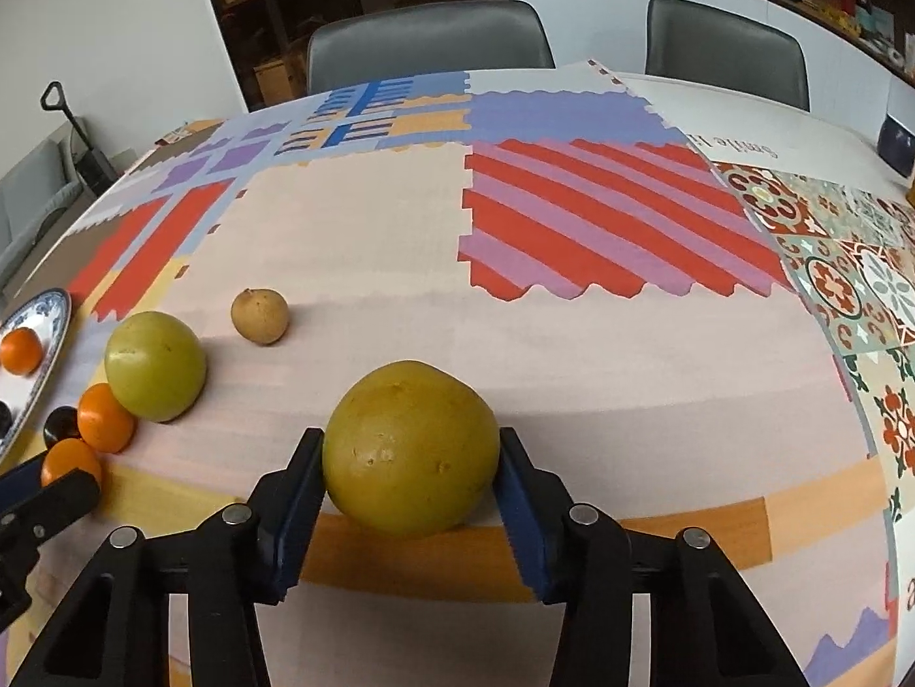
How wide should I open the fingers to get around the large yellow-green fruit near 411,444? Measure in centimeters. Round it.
4
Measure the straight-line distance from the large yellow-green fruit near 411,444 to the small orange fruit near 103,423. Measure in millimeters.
145
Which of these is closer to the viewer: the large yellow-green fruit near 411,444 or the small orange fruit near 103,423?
large yellow-green fruit
